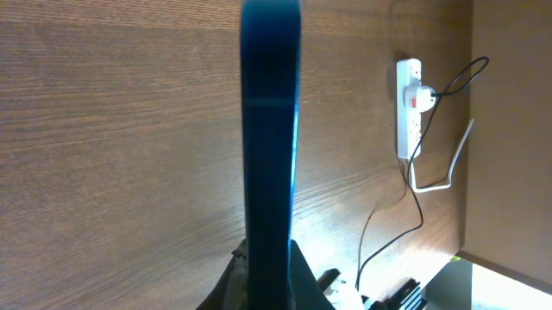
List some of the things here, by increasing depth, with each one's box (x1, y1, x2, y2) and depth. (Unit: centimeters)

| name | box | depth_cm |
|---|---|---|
| white power plug | [397, 59, 474, 193] | 54.7 |
| white power strip | [397, 59, 422, 159] | 56.6 |

